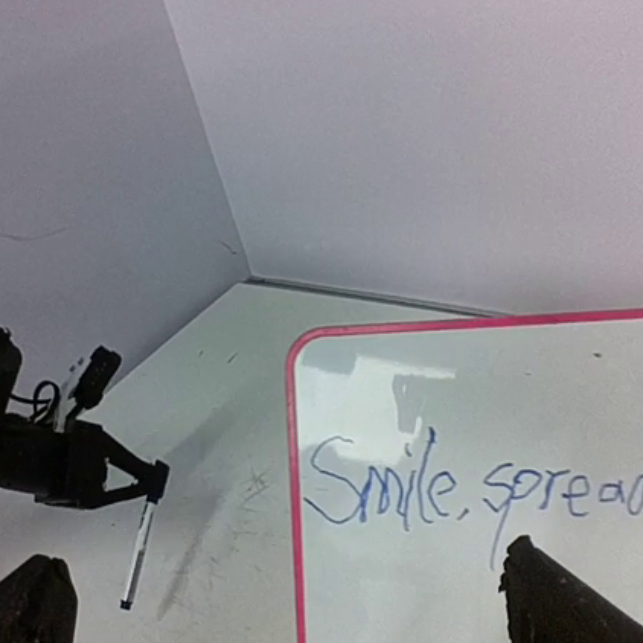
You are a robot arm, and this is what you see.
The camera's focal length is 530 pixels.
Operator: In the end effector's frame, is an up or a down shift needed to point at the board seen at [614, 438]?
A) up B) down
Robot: B
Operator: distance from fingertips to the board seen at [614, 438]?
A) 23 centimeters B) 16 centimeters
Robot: A
